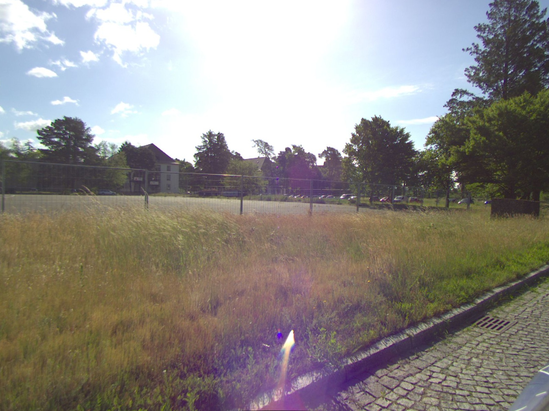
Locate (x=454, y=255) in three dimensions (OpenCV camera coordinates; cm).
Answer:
(343, 92, 650)

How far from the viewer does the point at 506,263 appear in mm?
6913

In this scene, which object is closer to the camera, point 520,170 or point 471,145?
point 520,170

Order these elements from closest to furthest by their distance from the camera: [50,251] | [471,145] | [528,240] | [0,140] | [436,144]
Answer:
[50,251] < [528,240] < [471,145] < [436,144] < [0,140]

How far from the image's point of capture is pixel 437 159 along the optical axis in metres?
36.2

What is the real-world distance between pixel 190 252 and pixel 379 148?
136 feet

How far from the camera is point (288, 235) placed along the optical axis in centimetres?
713

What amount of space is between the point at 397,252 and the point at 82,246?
17.7 ft

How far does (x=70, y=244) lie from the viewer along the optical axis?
5286 mm

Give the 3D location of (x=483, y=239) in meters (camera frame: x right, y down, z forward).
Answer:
(4.95, 0.78, 8.03)

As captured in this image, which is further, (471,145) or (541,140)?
(471,145)

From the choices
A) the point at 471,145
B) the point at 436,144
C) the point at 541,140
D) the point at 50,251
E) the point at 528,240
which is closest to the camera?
the point at 50,251

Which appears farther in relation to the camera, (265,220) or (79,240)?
(265,220)

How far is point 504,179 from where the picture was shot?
103 ft

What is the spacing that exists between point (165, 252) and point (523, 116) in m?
34.5

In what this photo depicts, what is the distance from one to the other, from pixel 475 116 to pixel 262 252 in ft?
110

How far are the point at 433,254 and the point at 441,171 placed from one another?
33073 millimetres

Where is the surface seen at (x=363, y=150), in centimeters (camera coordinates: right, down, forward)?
(1135, -670, 4319)

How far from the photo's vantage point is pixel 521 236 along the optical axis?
9.57 meters

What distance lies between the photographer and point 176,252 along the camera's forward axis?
545cm

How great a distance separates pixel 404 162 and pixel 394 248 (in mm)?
37764

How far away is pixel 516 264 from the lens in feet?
22.6

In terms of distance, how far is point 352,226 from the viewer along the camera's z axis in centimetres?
924
